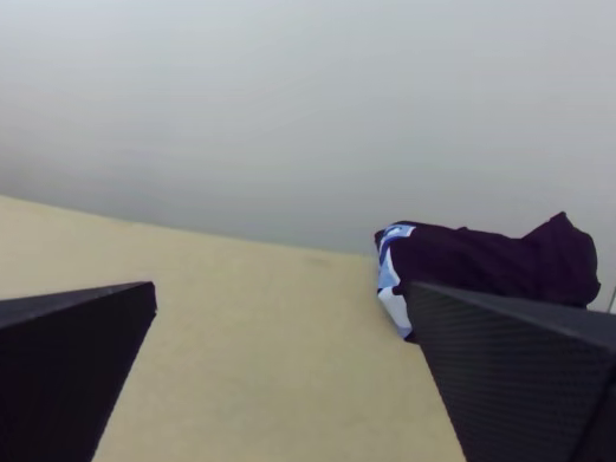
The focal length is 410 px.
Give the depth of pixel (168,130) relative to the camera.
67.8 centimetres

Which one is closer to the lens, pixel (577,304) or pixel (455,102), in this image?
Pixel (577,304)

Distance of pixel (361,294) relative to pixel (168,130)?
45.5 centimetres

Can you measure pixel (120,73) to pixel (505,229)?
75.5 centimetres

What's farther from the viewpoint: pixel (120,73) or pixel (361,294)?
Pixel (120,73)

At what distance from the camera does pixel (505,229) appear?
65.4 centimetres

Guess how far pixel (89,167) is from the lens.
72.0 centimetres

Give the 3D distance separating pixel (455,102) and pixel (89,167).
69.2 centimetres

